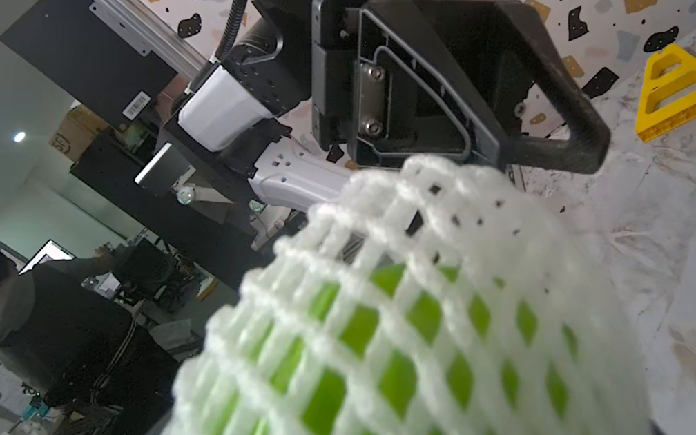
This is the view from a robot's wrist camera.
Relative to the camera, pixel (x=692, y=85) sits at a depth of 0.454 meters.
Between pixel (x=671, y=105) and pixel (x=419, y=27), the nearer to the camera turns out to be pixel (x=419, y=27).
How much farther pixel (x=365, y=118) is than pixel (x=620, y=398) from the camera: 0.121 meters.
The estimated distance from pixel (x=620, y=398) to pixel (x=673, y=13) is 0.712 meters.
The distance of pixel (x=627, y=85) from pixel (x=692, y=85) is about 0.100 meters.
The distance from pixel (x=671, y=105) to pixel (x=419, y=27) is 0.431 meters.
